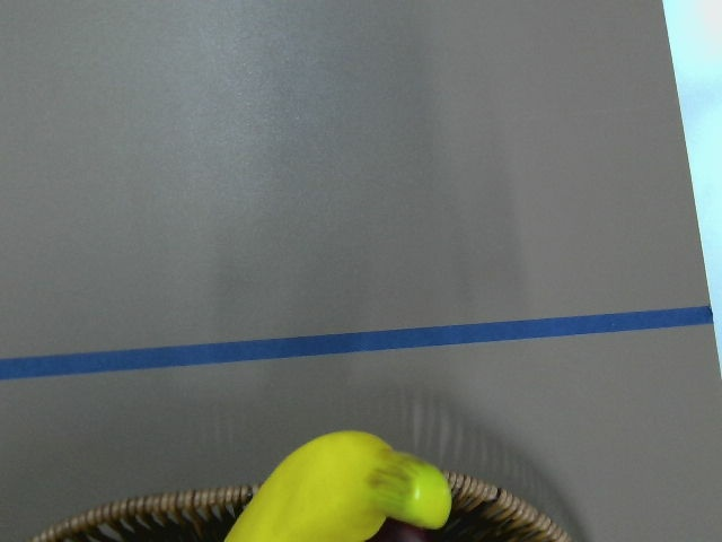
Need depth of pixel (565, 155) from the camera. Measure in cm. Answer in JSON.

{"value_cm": 29.7}

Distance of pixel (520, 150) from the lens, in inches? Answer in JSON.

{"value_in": 11.6}

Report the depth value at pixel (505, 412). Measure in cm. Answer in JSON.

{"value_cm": 27.5}

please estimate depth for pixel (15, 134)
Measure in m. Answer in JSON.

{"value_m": 0.268}

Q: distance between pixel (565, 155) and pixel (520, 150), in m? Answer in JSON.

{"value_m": 0.027}

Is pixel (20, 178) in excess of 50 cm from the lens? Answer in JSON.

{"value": false}

